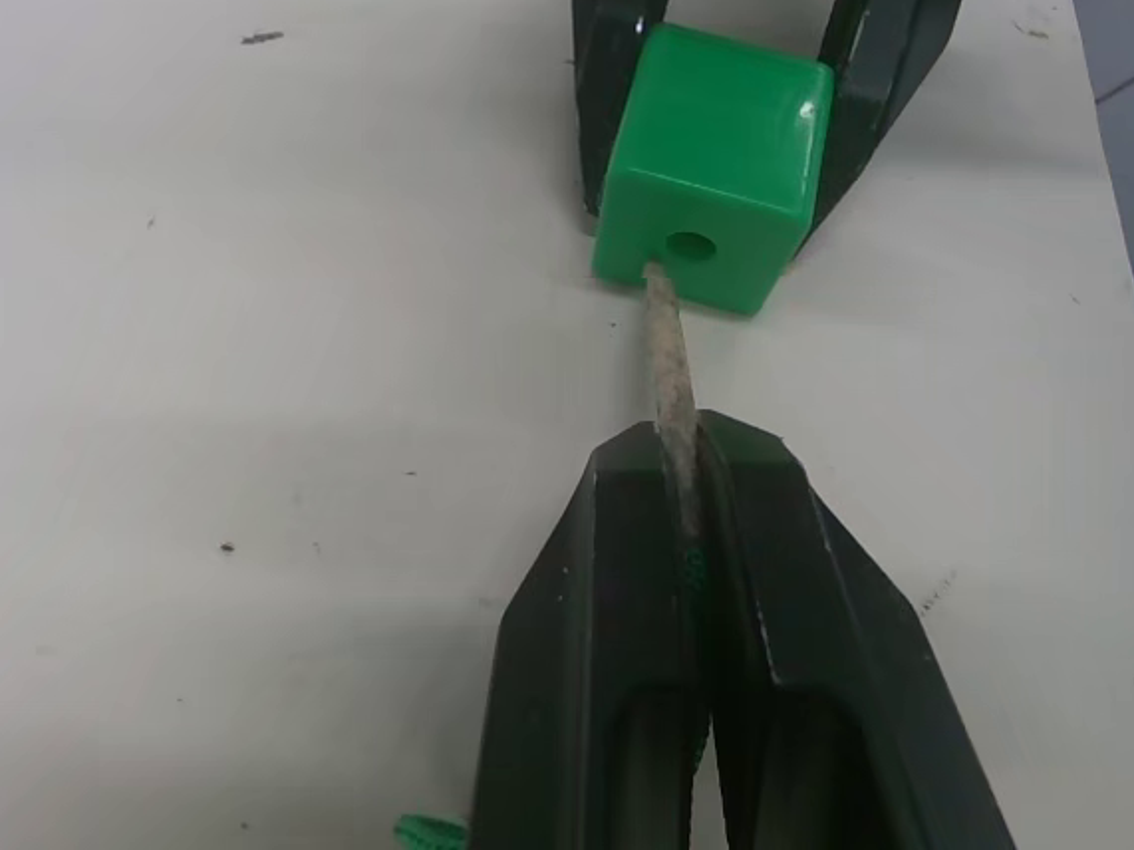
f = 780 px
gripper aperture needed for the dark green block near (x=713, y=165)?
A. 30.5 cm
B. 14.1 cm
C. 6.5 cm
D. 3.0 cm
D
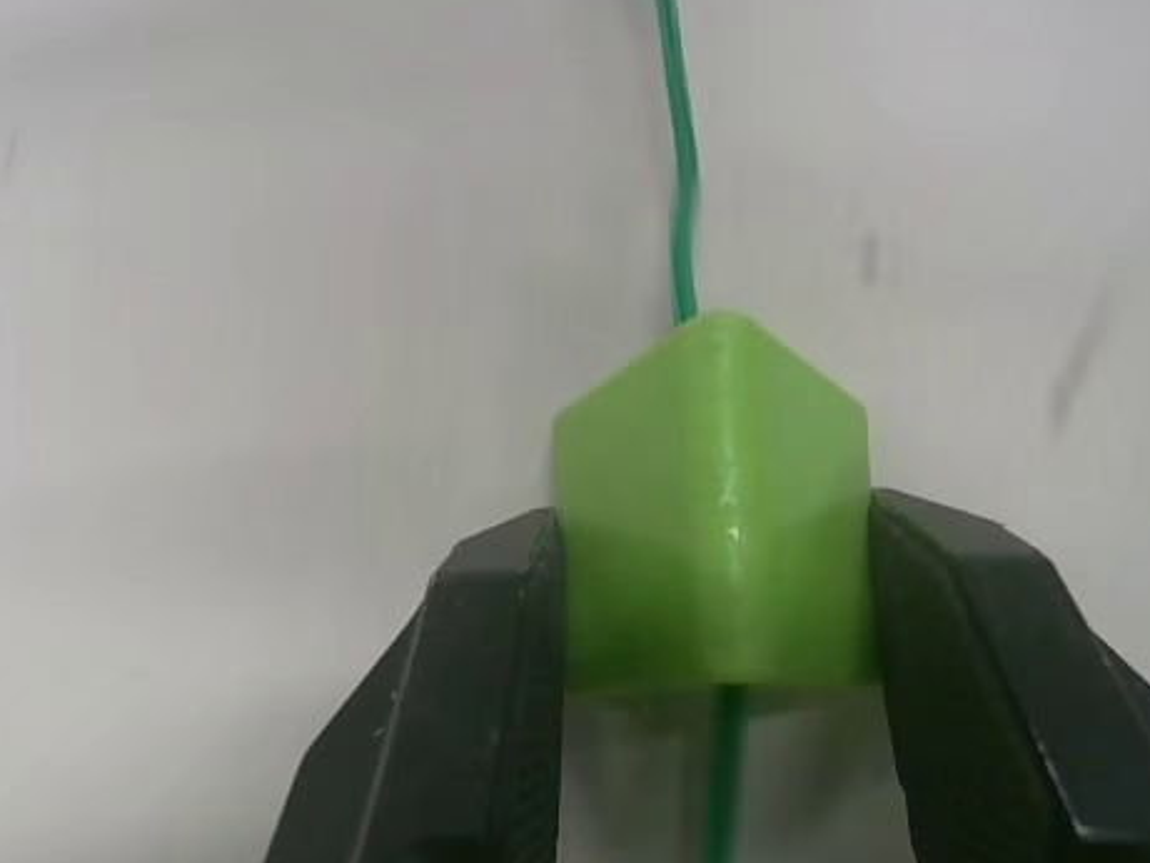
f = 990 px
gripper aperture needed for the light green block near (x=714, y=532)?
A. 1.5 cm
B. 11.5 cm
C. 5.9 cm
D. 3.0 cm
D
